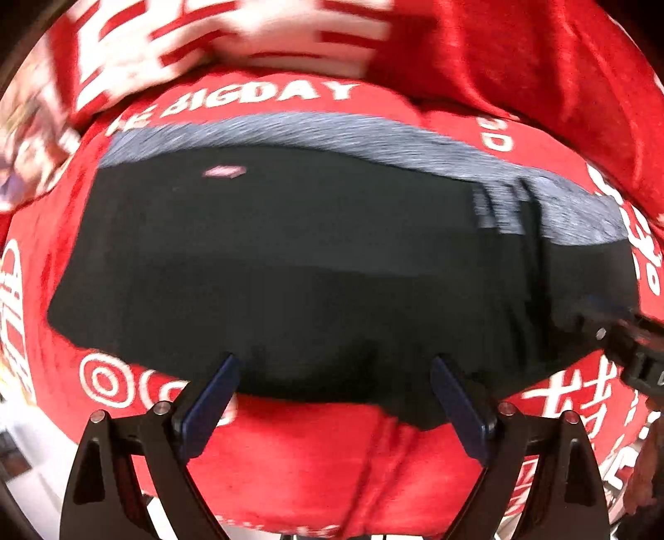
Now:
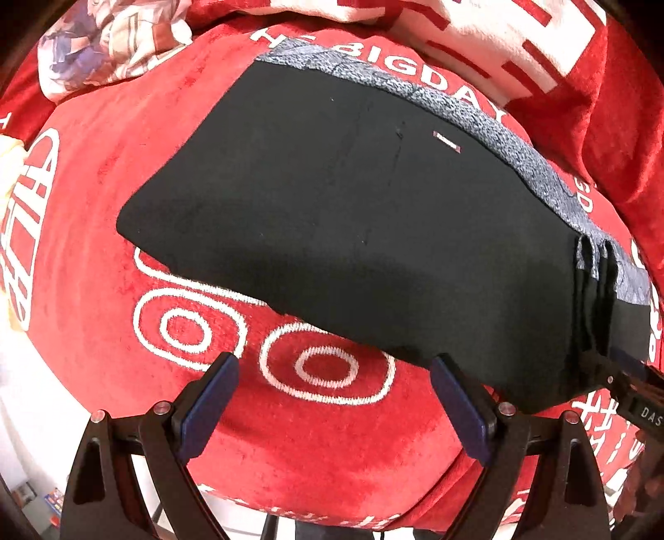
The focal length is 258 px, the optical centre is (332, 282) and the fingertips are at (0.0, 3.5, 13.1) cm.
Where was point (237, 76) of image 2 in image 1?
[90, 187]
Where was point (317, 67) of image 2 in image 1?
[126, 158]
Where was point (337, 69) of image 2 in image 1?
[138, 152]
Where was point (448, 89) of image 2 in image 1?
[276, 94]
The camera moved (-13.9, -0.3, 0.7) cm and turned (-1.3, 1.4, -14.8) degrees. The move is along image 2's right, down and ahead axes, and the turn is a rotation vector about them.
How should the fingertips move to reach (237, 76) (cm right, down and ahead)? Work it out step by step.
Match in image 1: (90, 187)
Lens distortion: too large to triangulate
Estimated depth ≈ 13.8 cm
Right of the camera ≈ -7.2 cm
Down from the camera ≈ -15.6 cm
From the fingertips = (right, down, depth) - fingertips = (-7.2, -15.6, 13.8) - (0.0, 3.5, 13.1) = (-7.2, -19.1, 0.7) cm
Between the fingers? no
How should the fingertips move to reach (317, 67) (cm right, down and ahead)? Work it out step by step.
Match in image 1: (126, 158)
Lens distortion: too large to triangulate
Estimated depth ≈ 13.9 cm
Right of the camera ≈ -1.1 cm
Down from the camera ≈ -15.8 cm
From the fingertips = (right, down, depth) - fingertips = (-1.1, -15.8, 13.9) - (0.0, 3.5, 13.1) = (-1.1, -19.3, 0.8) cm
Between the fingers? no
